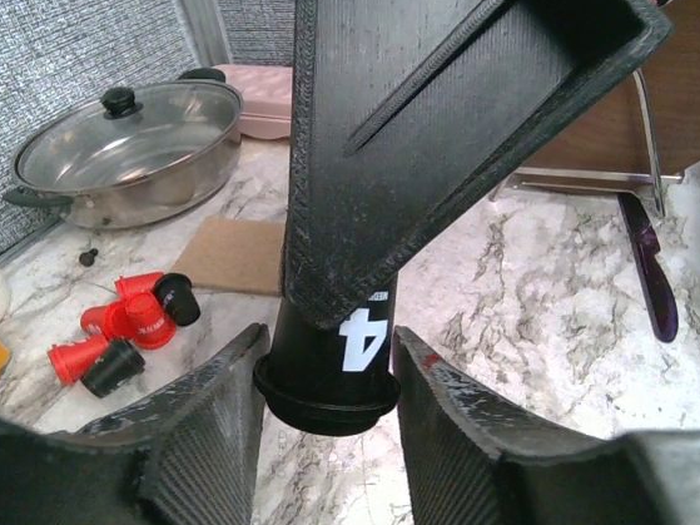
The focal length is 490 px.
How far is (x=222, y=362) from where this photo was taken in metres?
0.108

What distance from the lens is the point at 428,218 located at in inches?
3.82

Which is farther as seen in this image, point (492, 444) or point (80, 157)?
point (80, 157)

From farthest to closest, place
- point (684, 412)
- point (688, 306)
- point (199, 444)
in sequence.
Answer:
point (688, 306), point (684, 412), point (199, 444)

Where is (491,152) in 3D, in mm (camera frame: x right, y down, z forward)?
(27, -21, 94)

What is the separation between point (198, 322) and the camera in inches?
17.00

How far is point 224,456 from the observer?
0.294 feet

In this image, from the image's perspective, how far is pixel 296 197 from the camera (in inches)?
3.85

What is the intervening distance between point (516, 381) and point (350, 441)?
0.414ft

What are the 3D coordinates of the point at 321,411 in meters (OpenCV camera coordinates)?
(-0.007, 0.034, 0.112)

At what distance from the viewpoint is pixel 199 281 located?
463 millimetres

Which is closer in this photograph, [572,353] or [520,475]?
[520,475]

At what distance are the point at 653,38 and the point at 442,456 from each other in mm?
76

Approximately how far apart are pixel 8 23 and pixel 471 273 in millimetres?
596

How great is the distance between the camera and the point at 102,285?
0.487 metres

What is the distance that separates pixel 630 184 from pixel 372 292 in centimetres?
46.5

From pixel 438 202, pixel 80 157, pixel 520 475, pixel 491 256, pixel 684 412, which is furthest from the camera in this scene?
pixel 80 157

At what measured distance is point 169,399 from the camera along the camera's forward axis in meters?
0.087

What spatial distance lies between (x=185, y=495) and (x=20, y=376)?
433 millimetres

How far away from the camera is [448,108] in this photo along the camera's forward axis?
0.092 metres

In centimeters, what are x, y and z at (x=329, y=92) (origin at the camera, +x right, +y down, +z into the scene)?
(-0.4, -3.2, 9.3)

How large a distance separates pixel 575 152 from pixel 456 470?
1.534ft
